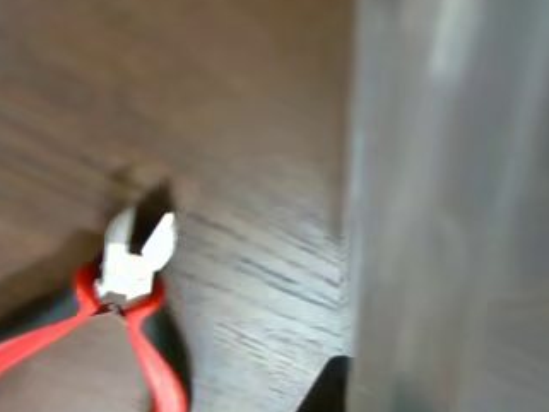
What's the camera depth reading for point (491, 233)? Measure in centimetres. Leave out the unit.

16.5

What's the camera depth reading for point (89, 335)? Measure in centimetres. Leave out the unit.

19.1

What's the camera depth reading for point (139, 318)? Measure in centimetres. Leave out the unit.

17.1

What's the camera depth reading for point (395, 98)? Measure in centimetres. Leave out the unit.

14.1

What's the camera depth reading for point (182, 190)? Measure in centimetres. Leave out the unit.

15.9

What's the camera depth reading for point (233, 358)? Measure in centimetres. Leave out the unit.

20.0

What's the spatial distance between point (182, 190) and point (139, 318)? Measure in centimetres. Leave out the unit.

4.1

